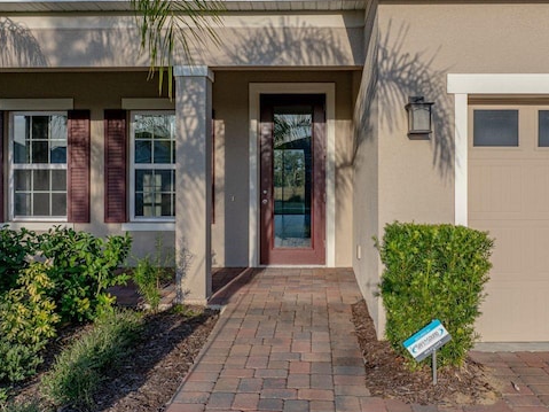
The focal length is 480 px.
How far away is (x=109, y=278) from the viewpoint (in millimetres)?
4815

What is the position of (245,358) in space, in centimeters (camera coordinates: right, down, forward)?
(-23, 123, 398)

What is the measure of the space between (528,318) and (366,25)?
128 inches

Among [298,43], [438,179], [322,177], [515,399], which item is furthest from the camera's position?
[322,177]

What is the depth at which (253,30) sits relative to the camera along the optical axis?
521cm

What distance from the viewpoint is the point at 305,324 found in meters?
4.74

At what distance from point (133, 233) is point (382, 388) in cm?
501

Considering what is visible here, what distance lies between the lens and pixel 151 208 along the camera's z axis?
754cm

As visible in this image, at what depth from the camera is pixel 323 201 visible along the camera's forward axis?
7.17 m

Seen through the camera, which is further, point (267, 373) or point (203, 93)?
point (203, 93)

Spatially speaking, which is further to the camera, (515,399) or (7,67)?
(7,67)

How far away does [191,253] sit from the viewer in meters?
5.43

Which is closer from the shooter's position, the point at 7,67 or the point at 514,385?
the point at 514,385

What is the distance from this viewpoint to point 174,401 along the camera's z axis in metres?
3.30

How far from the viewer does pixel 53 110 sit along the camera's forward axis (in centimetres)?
743

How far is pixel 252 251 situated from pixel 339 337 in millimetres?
3055

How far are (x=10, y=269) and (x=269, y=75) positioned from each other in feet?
13.9

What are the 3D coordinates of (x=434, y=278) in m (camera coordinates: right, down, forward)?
(1.15, 0.52, 3.43)

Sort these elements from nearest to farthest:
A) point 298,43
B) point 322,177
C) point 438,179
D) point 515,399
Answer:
point 515,399, point 438,179, point 298,43, point 322,177

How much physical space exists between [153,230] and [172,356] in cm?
358

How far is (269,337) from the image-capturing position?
441cm

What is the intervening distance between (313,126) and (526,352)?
13.9ft

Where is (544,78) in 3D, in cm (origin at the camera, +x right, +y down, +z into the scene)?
(234, -110, 402)
